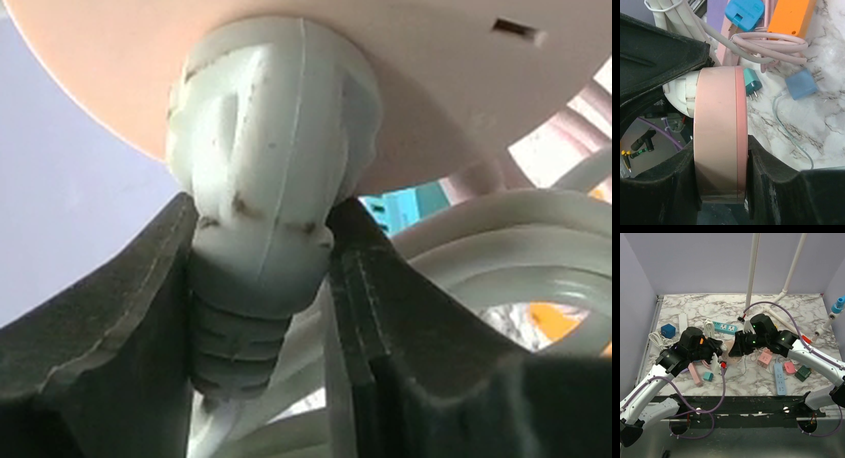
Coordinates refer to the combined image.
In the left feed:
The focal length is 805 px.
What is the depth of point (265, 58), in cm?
11.5
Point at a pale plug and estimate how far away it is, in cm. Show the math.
Location: (271, 129)
Edge pixels: (188, 333), (315, 22)
Span in the image = √((315 - 188)² + (333 - 22)²) = 336 px
Actual span ≈ 4.9 cm
Distance from the camera = focal length · actual span / span in the image = 805 · 4.9 / 336 = 11.7 cm
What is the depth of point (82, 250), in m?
0.680
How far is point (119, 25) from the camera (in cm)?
12.4
